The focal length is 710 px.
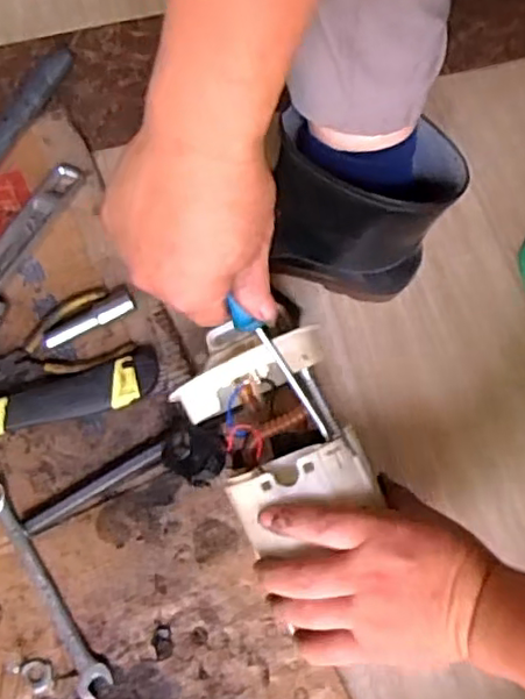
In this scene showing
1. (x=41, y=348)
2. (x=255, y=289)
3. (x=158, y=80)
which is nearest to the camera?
(x=158, y=80)

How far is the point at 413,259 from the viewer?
22.40 inches

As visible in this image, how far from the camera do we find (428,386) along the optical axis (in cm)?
61.1

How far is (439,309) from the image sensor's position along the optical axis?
2.083 feet

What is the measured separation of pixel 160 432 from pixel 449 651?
264 millimetres

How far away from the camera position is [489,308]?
2.104 feet

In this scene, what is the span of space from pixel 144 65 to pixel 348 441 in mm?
459

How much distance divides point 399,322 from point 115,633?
0.342 metres

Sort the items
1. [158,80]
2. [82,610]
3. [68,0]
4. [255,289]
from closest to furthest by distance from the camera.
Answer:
[158,80], [255,289], [82,610], [68,0]

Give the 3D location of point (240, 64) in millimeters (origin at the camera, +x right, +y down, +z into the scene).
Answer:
(-9, -119, 289)

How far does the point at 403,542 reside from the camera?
0.436 m

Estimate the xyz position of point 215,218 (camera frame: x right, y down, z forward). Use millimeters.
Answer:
(-22, -62, 327)

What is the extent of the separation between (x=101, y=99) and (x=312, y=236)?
0.304 metres

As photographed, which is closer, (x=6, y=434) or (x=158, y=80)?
(x=158, y=80)

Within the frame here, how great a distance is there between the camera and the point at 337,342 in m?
0.614

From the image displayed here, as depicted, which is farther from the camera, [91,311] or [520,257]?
[520,257]

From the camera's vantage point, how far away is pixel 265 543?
473 mm

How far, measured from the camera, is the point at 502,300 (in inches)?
25.38

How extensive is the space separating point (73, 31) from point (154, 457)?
0.463 metres

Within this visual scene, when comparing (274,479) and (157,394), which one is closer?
(274,479)

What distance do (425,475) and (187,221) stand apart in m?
0.340

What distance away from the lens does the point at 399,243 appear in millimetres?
535

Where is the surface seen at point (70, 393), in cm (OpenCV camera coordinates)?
(-15.6, 3.5, 57.0)
